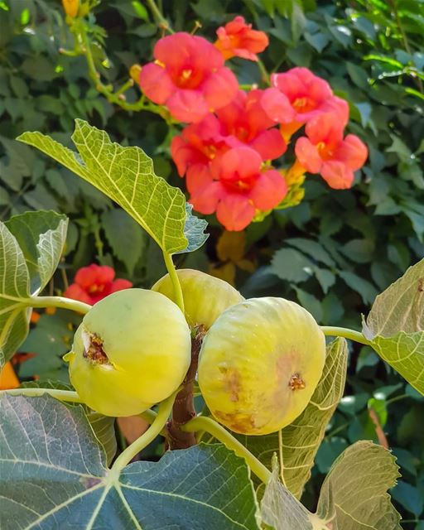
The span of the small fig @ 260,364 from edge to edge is 2.0 inches.
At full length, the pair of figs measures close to 3.5 inches.
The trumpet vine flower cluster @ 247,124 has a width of 7.1 inches.
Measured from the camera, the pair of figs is 13.1 inches away.
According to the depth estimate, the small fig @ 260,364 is 13.1 inches from the camera.
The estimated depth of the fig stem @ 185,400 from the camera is 14.5 inches.
